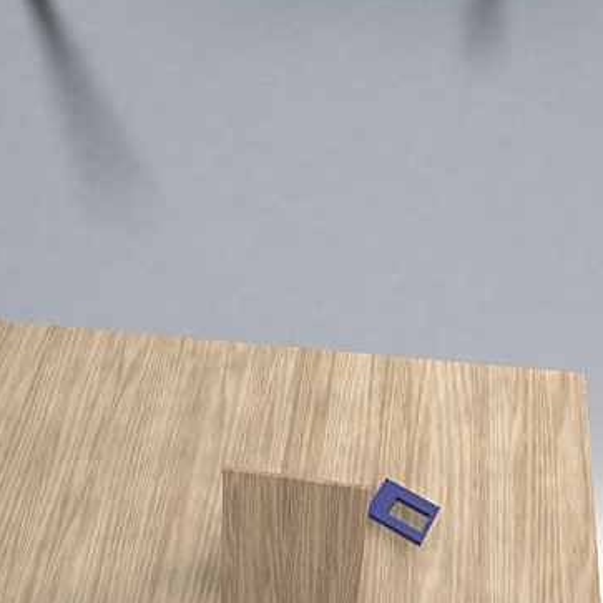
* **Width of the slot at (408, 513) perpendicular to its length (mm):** 25 mm
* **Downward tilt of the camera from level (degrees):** 55°
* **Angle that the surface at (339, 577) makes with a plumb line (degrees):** 37°
